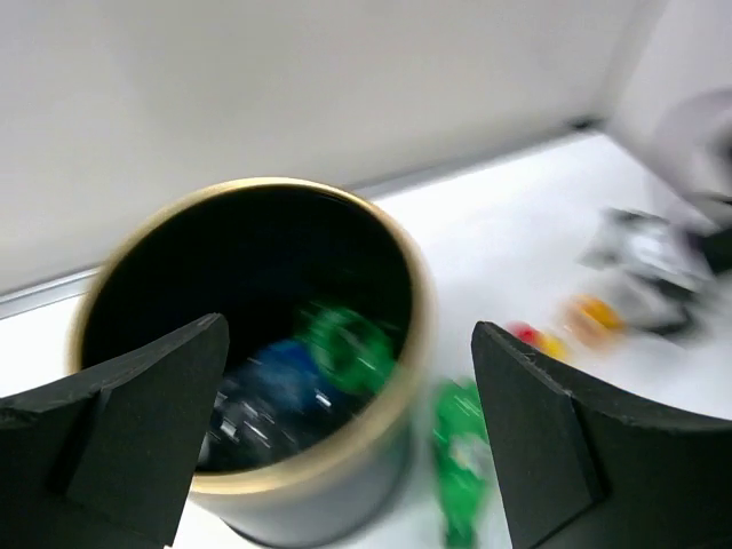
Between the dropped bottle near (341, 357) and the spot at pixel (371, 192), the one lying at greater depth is the spot at pixel (371, 192).
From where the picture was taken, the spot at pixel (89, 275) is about 0.618 metres away.
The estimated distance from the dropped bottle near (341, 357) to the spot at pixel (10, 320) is 0.480 metres.
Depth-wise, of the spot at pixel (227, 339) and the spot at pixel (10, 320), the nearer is the spot at pixel (227, 339).
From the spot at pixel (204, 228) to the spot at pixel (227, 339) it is 0.216 metres.
